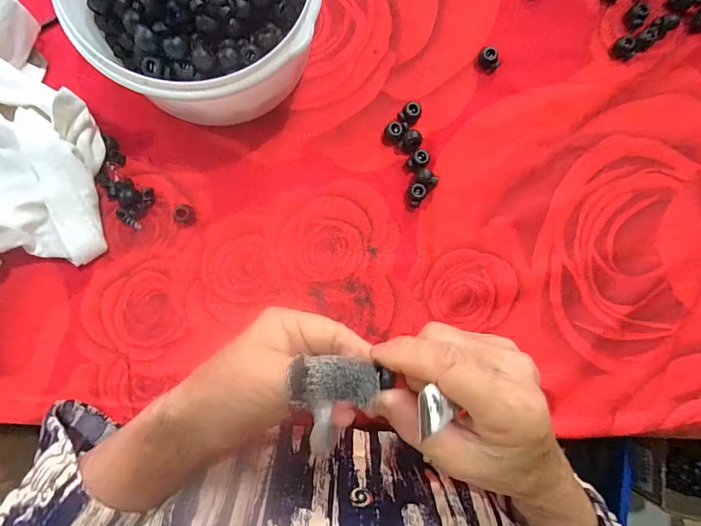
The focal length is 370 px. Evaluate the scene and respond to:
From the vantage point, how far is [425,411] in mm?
163

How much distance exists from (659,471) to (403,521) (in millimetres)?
531

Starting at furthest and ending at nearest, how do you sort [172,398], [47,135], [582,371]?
[582,371] > [47,135] > [172,398]

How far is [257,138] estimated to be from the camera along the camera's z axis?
0.974ft

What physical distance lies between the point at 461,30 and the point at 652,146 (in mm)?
188

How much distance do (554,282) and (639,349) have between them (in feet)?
0.279

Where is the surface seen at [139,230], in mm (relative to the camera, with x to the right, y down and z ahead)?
(-163, -25, 287)

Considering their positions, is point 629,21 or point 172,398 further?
point 629,21

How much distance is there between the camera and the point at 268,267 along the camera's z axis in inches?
11.49

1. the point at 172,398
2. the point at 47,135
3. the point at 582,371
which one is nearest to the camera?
the point at 172,398

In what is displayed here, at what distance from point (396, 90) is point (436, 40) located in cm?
5.5

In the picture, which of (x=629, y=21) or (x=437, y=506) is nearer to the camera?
(x=437, y=506)

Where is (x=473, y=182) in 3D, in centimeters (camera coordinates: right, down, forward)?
(10.0, -6.6, 30.3)

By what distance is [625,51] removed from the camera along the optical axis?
1.030ft

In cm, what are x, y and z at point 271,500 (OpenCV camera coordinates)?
(-4.4, 13.2, 20.7)

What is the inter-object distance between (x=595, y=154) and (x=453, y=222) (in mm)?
135

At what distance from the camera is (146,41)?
0.242 m

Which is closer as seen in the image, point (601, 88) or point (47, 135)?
point (47, 135)

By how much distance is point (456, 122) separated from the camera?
30.6 centimetres

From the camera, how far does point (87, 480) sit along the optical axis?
0.216 metres

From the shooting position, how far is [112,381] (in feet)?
0.904

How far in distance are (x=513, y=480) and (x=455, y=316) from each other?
12.7 centimetres

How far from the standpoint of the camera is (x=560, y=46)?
1.035ft
